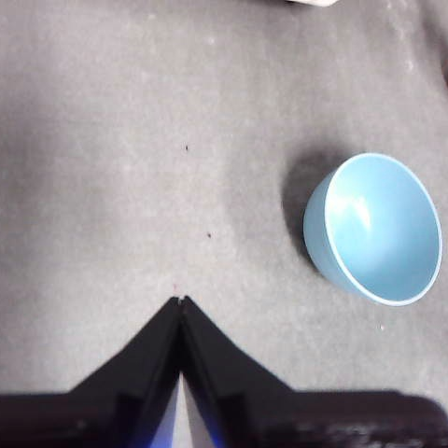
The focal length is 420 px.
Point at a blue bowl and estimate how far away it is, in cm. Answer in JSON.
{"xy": [372, 235], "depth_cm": 37.6}
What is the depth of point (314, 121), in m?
0.39
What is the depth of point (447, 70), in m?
0.49
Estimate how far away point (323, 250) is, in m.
0.31
